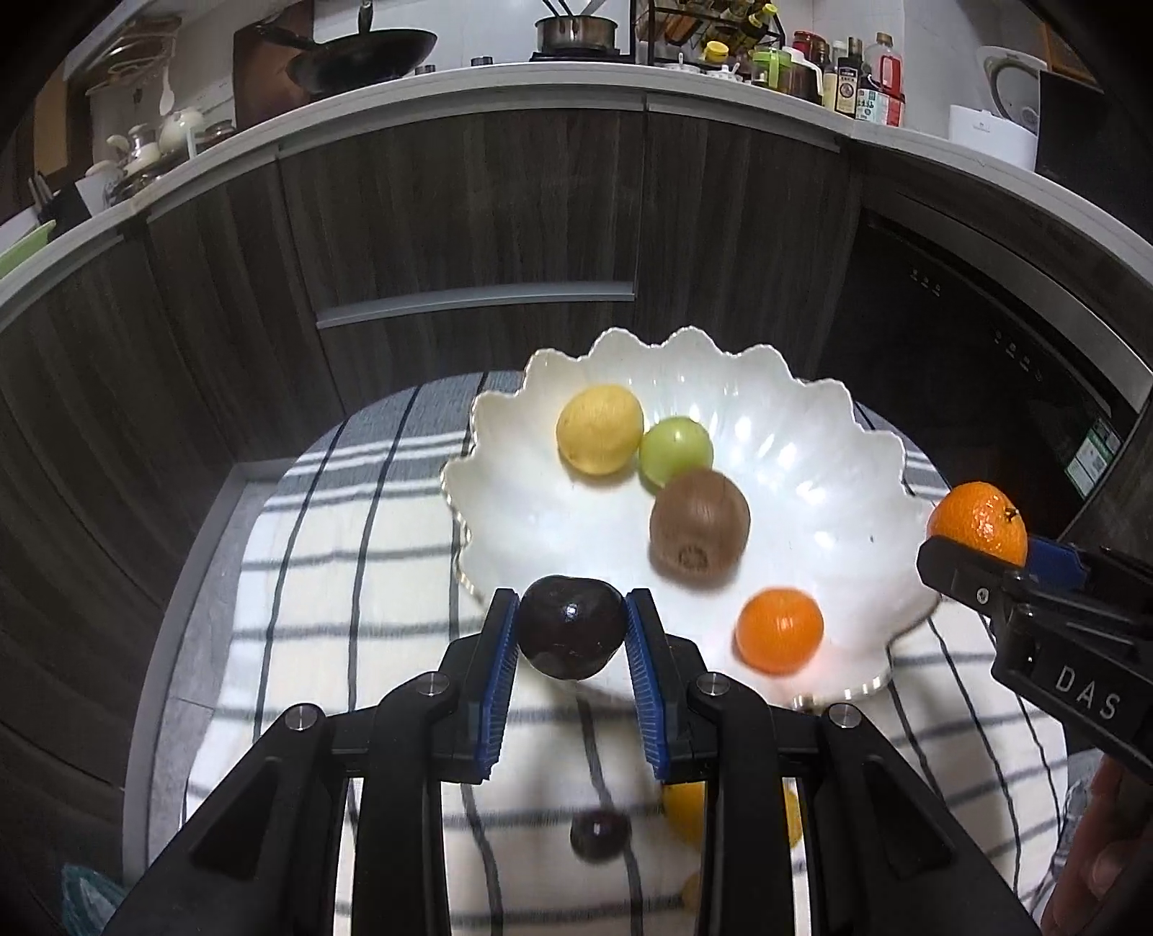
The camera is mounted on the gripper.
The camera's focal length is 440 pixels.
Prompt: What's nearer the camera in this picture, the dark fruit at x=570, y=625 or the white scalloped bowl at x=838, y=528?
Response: the dark fruit

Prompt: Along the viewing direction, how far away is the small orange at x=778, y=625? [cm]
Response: 18.5 cm

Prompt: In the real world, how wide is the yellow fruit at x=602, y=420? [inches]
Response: 2.2 in

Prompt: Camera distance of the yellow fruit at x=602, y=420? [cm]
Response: 26.7 cm

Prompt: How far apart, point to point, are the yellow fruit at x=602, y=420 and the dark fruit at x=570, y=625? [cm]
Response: 18.0 cm

